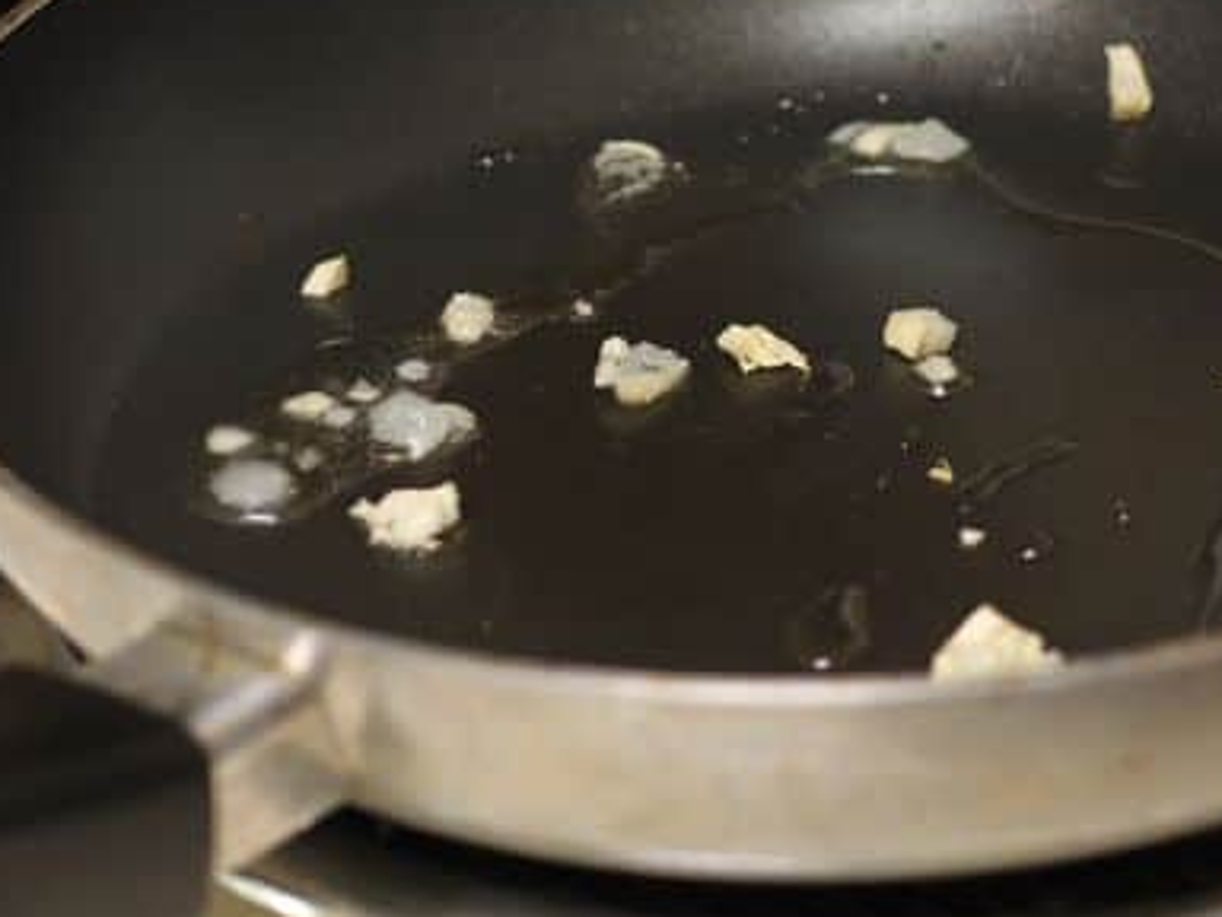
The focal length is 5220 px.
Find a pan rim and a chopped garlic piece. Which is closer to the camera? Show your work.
Pan rim: at (883, 682), depth: about 64.1 cm
Chopped garlic piece: at (902, 141), depth: about 85.9 cm
Comparison: 64.1 < 85.9
Closer to the camera: pan rim
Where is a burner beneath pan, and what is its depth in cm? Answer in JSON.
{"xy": [997, 905], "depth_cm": 69.5}
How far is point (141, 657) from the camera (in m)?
0.662
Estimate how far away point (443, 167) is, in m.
0.857
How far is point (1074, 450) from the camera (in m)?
0.776
